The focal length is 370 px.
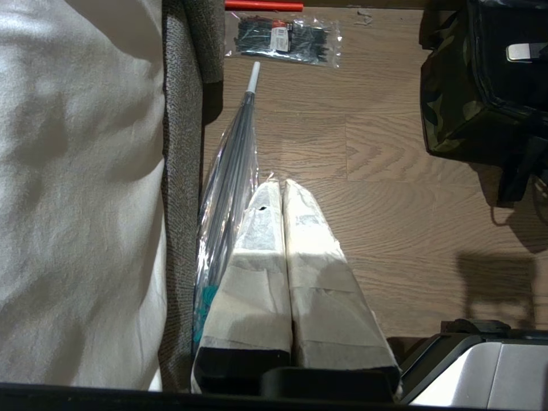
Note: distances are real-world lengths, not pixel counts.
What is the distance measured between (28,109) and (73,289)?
0.275 feet

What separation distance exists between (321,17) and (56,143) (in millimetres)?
721

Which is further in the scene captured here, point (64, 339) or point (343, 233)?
point (343, 233)

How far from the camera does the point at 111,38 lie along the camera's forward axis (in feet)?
0.705

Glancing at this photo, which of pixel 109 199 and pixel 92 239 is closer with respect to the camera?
pixel 92 239

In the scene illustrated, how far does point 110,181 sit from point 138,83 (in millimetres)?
79

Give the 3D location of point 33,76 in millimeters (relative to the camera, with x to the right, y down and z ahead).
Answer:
(-98, -52, 142)

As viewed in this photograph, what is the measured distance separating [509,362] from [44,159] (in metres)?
0.479

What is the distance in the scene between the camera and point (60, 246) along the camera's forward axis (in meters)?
0.157

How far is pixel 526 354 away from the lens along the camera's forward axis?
42.0 centimetres

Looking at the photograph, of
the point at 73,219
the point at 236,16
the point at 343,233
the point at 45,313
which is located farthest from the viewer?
the point at 236,16

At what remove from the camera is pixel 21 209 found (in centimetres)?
13.4

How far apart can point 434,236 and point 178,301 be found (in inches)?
19.12

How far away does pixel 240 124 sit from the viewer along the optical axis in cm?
68.3

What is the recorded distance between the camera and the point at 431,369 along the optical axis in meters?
0.427

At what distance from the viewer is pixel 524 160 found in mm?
584

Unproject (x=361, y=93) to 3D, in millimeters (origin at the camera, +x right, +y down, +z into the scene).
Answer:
(164, -215, 729)

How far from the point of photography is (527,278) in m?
0.674

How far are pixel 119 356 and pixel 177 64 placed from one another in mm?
294

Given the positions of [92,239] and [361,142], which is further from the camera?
[361,142]

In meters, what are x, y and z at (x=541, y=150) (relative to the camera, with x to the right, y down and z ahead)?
(0.383, -0.079, 0.561)

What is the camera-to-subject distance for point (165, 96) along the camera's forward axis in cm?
35.8

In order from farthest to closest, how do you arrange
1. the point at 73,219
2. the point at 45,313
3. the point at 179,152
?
the point at 179,152 → the point at 73,219 → the point at 45,313
